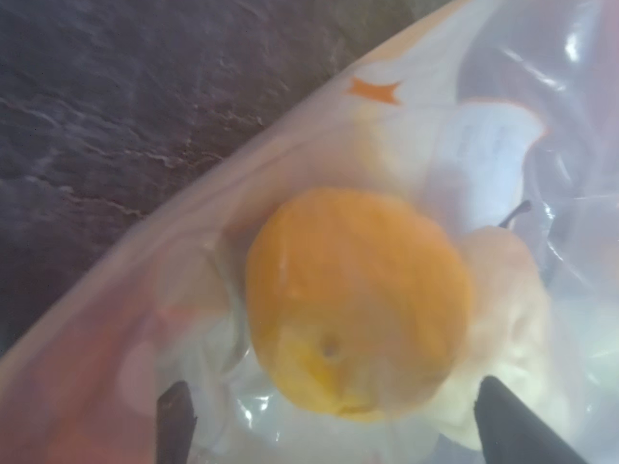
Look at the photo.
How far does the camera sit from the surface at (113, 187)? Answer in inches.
It's 4.0 inches away.
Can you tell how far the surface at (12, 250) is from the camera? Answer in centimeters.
It's 9.1 centimeters away.
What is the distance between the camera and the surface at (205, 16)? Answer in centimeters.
10.6 centimeters or so.
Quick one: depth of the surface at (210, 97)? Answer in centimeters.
Roughly 11.1 centimeters from the viewpoint.
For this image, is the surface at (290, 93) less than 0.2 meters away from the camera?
yes
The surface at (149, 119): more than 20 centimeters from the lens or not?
no
